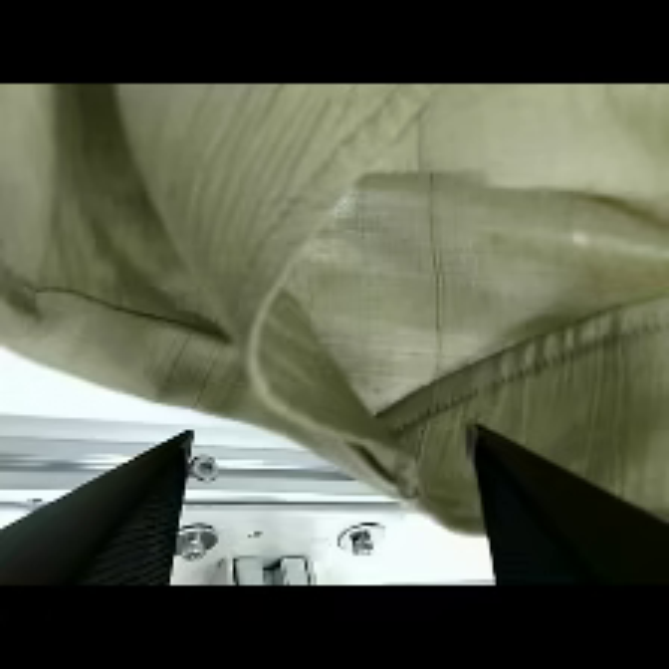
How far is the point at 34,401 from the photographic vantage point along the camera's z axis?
0.227 metres

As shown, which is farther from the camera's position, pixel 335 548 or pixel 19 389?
pixel 335 548

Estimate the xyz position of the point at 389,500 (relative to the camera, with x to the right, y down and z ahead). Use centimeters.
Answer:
(3.2, 6.3, 29.3)

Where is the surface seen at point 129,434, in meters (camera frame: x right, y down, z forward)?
(-0.063, 0.031, 0.248)

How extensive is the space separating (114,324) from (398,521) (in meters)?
0.158

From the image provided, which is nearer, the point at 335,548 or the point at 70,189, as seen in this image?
the point at 70,189

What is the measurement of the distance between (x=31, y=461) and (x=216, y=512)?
0.229 feet

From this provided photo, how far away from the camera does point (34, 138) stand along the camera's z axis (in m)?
0.162

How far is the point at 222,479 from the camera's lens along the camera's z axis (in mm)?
267

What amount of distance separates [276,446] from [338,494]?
3.8 centimetres

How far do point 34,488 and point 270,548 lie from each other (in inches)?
3.83

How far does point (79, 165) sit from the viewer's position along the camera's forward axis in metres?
0.171

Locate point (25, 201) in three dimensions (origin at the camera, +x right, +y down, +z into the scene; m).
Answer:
(-0.070, -0.035, 0.175)

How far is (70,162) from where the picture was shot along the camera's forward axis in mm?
170

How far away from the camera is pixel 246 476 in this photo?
0.271 m

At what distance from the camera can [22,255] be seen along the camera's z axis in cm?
18.6

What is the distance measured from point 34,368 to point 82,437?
0.036 meters

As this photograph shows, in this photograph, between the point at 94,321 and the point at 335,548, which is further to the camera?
the point at 335,548

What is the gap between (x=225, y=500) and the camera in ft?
0.884

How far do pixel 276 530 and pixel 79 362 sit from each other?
11.5 centimetres

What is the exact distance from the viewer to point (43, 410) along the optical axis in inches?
9.07
